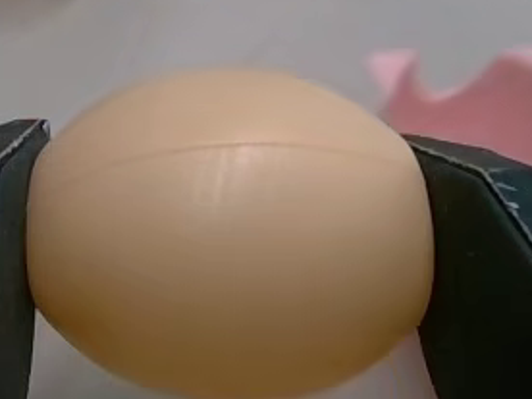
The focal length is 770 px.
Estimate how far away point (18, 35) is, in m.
0.162
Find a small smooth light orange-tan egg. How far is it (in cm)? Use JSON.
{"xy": [228, 228], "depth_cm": 7.5}
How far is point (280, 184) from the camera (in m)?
0.077
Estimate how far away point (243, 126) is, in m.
0.080
